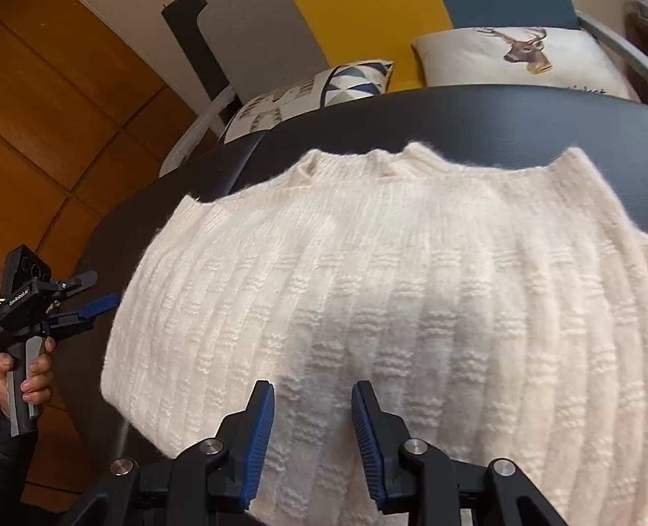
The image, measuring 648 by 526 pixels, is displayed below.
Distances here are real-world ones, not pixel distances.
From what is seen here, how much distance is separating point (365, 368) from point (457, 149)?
208mm

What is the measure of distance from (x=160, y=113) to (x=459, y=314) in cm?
154.7

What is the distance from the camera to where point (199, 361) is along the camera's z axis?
170 millimetres

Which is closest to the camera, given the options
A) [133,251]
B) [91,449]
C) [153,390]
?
[153,390]

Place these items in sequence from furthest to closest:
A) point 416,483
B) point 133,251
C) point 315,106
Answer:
point 315,106, point 133,251, point 416,483

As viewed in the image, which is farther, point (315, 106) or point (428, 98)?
point (315, 106)

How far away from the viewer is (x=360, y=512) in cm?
9.2

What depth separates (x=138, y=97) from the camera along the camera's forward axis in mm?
1066

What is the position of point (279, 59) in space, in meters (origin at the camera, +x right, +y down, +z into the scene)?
(-0.128, -0.642, 0.779)

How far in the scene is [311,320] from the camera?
5.89 inches

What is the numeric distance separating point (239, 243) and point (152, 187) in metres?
0.566

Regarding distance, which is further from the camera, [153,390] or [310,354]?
[153,390]

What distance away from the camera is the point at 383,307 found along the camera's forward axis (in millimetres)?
137

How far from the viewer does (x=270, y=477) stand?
0.384 ft

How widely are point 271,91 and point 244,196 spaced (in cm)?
70.2

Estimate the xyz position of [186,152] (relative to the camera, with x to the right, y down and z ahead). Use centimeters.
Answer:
(-38.8, -33.1, 77.3)

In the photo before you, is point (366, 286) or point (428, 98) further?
point (428, 98)

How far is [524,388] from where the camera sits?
9.1cm

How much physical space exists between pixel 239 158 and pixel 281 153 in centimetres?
9.9

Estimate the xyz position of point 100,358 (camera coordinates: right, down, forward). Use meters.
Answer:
(-0.332, 0.129, 0.343)

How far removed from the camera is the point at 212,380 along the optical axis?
6.27 inches

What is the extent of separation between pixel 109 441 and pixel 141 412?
14.8cm

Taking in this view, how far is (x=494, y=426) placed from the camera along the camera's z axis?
0.090m
